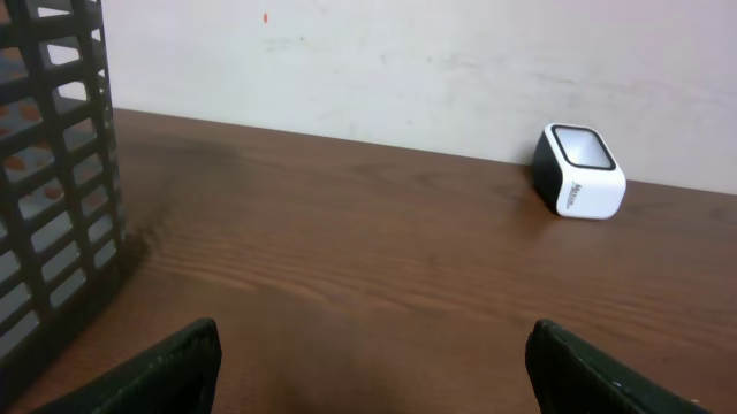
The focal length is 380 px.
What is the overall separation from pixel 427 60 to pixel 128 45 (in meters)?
0.442

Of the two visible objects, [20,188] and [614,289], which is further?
[614,289]

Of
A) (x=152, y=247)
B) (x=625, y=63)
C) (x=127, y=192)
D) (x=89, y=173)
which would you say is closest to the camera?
(x=89, y=173)

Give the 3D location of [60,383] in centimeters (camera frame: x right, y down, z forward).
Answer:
(-19.7, 11.2, 23.5)

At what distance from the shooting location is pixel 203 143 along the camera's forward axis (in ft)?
1.761

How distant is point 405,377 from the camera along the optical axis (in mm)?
268

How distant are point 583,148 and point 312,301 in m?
0.401

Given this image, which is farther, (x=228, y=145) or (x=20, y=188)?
(x=228, y=145)

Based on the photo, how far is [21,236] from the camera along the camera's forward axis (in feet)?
0.627

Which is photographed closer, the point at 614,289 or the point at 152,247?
the point at 152,247

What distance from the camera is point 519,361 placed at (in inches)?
11.45

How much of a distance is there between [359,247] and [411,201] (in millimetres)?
118

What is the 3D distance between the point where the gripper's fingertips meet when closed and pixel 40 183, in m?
0.205

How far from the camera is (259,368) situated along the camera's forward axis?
0.852 ft

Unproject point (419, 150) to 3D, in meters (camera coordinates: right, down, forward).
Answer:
(0.079, -0.094, 0.609)

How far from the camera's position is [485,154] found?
0.605 meters

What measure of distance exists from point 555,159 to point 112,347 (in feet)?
1.643

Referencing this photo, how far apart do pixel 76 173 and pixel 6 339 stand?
9.6 cm

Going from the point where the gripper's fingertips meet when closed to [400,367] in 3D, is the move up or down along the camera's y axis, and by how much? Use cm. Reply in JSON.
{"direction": "down", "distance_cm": 8.4}

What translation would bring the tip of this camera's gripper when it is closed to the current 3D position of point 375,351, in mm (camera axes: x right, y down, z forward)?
(4, 76, 189)

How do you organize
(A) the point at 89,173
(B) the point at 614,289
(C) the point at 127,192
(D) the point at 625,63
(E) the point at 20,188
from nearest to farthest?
(E) the point at 20,188, (A) the point at 89,173, (B) the point at 614,289, (C) the point at 127,192, (D) the point at 625,63

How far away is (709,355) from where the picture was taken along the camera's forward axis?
1.047 feet

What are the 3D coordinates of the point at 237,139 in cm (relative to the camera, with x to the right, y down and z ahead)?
(-20.1, -10.2, 56.2)

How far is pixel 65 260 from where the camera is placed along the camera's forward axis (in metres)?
0.226

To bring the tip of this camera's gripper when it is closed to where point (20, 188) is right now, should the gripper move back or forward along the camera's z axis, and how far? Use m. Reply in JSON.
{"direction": "forward", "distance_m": 0.088}

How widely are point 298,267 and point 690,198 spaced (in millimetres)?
619

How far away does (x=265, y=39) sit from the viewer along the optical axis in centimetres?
53.4
